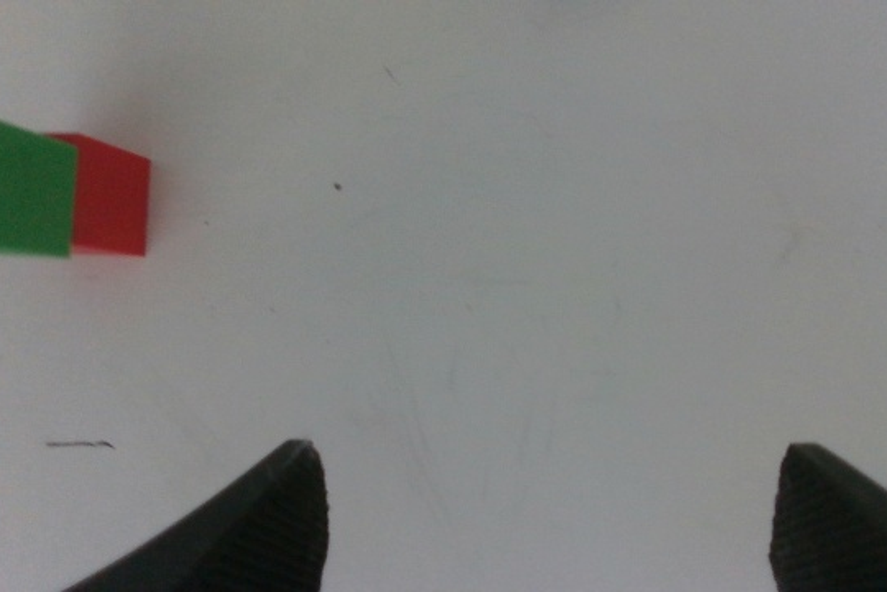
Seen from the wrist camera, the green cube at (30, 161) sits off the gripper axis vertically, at 2 cm up.
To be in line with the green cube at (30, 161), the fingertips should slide 20 cm to the left.
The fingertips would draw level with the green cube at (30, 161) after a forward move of 20 cm.
